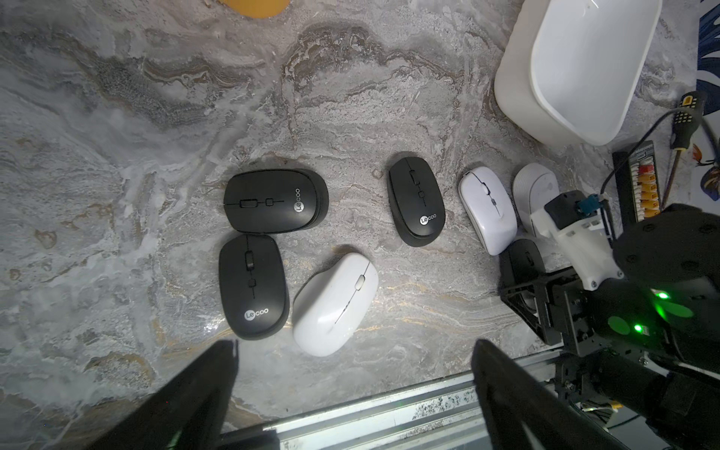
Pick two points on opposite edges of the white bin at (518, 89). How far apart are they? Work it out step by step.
True size ≈ 16.0 cm
Opposite edges: (509, 39), (636, 83)
Size in pixels = √((636 - 509)² + (83 - 39)²) = 134 px
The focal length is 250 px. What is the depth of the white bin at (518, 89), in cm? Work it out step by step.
Distance from the camera = focal length × true size / size in pixels = 250 × 16.0 / 134 = 29.9 cm
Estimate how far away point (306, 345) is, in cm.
25.5
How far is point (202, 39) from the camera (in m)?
0.234
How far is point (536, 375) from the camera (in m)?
0.381
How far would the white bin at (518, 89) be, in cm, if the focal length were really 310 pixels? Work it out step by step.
Distance from the camera = focal length × true size / size in pixels = 310 × 16.0 / 134 = 37.0 cm
